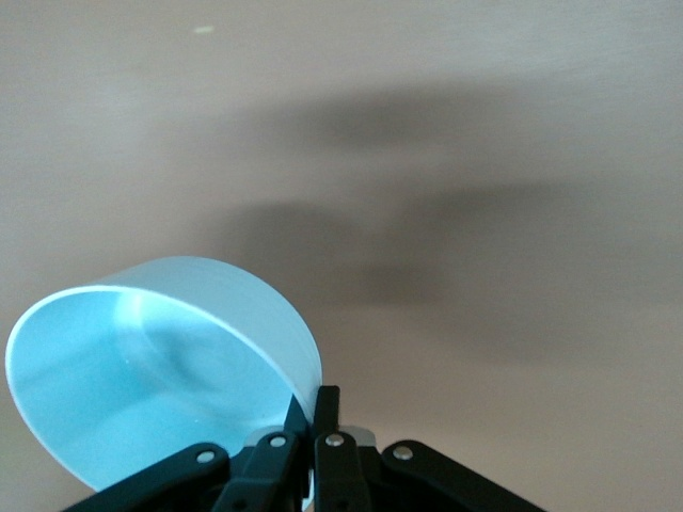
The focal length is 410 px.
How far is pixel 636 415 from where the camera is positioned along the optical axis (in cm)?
26.5

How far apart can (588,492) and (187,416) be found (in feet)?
0.943

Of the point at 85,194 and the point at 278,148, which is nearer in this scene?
the point at 278,148

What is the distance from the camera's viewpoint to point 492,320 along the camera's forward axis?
268 mm

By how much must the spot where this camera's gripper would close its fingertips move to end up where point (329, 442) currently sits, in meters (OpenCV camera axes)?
(0.007, -0.007, -0.047)

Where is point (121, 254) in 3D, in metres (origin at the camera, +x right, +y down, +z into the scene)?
(-0.188, -0.003, 0.345)

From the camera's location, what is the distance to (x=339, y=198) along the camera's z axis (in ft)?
0.881

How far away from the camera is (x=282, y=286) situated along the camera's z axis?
12.06 inches

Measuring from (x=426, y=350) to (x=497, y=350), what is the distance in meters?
0.047

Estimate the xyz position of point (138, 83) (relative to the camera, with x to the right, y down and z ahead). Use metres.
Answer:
(-0.142, -0.120, 0.281)

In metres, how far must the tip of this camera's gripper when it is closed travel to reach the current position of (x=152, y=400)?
0.088

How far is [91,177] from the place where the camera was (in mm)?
324

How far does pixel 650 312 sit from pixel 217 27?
310 mm

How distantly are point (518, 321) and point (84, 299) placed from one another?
0.781 ft

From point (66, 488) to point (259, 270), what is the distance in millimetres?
457

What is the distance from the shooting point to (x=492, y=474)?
0.316 meters

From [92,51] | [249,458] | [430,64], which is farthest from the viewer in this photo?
[92,51]

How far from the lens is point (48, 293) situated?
39.2 centimetres

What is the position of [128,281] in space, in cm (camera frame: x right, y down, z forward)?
(-7.0, 0.8, 13.4)

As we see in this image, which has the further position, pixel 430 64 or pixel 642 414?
pixel 642 414

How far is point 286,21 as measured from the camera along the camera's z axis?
0.238 metres

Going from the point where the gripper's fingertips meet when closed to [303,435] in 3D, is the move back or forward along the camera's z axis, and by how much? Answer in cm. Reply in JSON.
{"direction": "back", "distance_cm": 3.5}

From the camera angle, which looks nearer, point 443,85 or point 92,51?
point 443,85

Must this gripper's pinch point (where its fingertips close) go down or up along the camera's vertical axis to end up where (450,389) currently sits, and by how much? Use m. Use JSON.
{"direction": "down", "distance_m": 0.036}

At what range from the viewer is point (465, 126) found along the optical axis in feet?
0.759

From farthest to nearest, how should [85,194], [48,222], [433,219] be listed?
[48,222] → [85,194] → [433,219]

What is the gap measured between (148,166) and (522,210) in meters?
0.259
